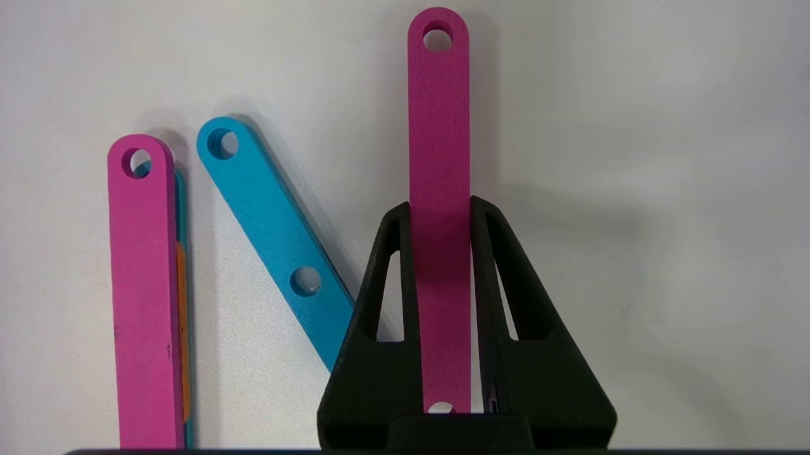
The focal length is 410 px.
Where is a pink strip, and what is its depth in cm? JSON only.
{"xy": [438, 133], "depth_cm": 12.0}
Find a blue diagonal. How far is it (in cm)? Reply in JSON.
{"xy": [271, 233], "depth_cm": 13.0}
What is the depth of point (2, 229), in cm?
14.3
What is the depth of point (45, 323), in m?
0.145
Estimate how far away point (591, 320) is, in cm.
13.2
